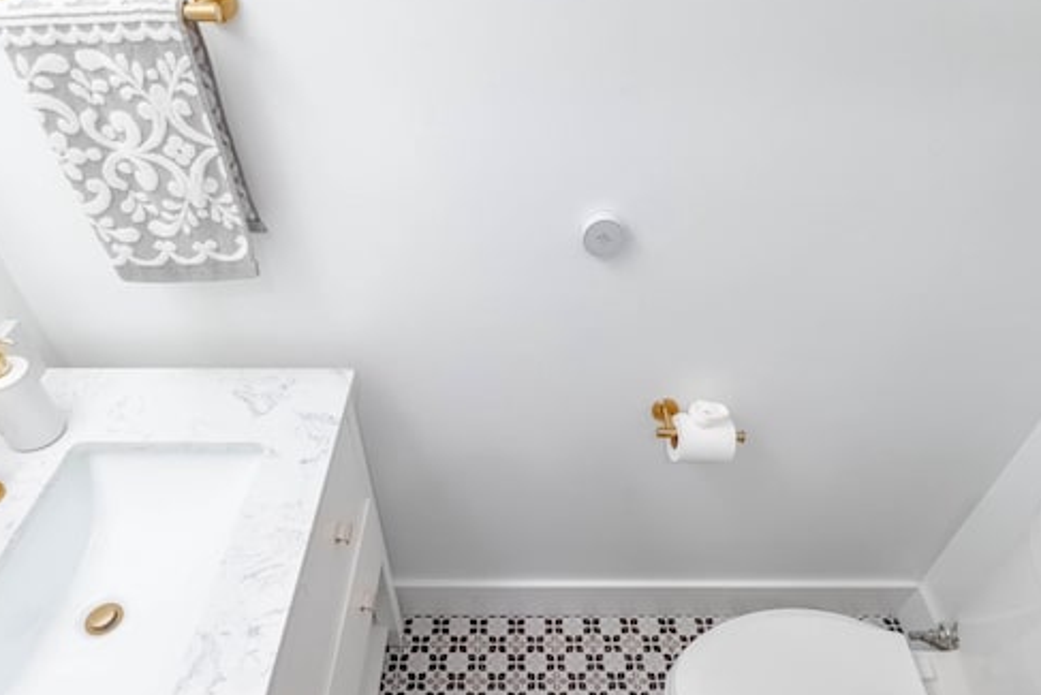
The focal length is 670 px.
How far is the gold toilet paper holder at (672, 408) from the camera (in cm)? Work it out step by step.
Edge pixels: (652, 403), (743, 444)
Physical size ~ 18.9 cm
Size in the image = sqrt((743 - 652)**2 + (444 - 403)**2) = 100 px
Distance = focal length * physical size / size in the image = 670 * 18.9 / 100 = 126.6 cm
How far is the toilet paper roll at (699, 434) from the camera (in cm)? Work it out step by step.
Edge pixels: (668, 447), (738, 447)
Physical size ~ 12.7 cm
Size in the image = 738 - 668 = 70 px
Distance = focal length * physical size / size in the image = 670 * 12.7 / 70 = 121.6 cm
